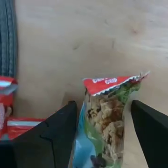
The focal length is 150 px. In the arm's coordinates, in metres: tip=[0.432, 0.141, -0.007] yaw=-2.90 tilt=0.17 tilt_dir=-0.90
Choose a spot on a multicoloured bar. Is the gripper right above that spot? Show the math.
Multicoloured bar: pixel (105, 116)
Where the gripper would land: (108, 108)
Gap right in the picture ≈ -0.002 m
Gap up in the picture ≈ 0.005 m (measured parallel to the ground, though from here the point appears below the landing spot)
Picture right, in the arm's axes = (cos(yaw), sin(yaw)) = (cos(-2.90), sin(-2.90)) = (-0.971, -0.239)
Picture up, in the arm's axes = (-sin(yaw), cos(yaw)) = (0.239, -0.971)
Move = gap right * picture right + gap up * picture up = -0.002 * (-0.971, -0.239) + 0.005 * (0.239, -0.971) = (0.003, -0.004) m
Goal = tip + move = (0.432, 0.141) + (0.003, -0.004) = (0.435, 0.137) m
Distance to move = sqrt(0.003^2 + (-0.004)^2) = 0.005 m
Lined up (within 0.02 m)? 0.005 < 0.02, so yes
